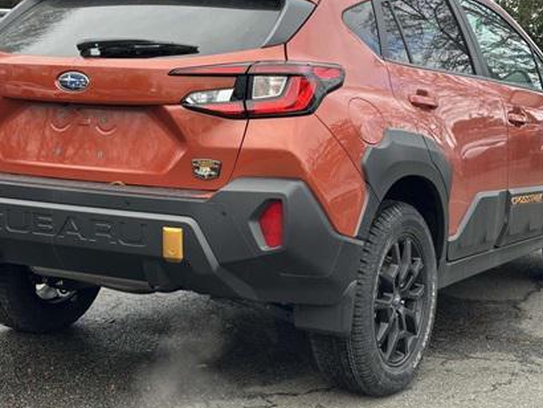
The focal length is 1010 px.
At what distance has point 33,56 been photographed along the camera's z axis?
391cm

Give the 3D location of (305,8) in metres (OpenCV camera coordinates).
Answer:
(0.13, -0.74, 3.80)

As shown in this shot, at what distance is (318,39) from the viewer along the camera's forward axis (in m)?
3.77

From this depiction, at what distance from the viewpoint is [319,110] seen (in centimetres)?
359

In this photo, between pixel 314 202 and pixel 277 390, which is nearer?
pixel 314 202

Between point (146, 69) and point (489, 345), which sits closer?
point (146, 69)

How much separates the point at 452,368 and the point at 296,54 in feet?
5.61

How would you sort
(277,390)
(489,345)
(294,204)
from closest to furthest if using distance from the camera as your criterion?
(294,204), (277,390), (489,345)

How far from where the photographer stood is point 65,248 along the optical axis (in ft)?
12.3

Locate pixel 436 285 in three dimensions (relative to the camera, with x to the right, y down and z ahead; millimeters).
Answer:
(719, 354, 4415)

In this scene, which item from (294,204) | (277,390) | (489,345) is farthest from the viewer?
(489,345)

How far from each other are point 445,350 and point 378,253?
3.75 feet

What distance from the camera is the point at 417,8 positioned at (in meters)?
4.62

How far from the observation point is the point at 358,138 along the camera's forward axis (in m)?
3.72

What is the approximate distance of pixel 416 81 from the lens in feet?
14.0

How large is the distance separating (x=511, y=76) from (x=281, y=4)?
6.53 feet

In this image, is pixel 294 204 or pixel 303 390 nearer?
pixel 294 204

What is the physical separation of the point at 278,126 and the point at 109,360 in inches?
61.6

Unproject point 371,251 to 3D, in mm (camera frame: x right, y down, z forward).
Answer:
(381, 179, 3851)

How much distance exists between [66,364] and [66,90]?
132 cm

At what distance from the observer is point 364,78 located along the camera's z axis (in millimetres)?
3901

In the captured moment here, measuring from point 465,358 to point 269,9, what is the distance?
1932 mm

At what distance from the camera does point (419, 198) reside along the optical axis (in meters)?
4.34
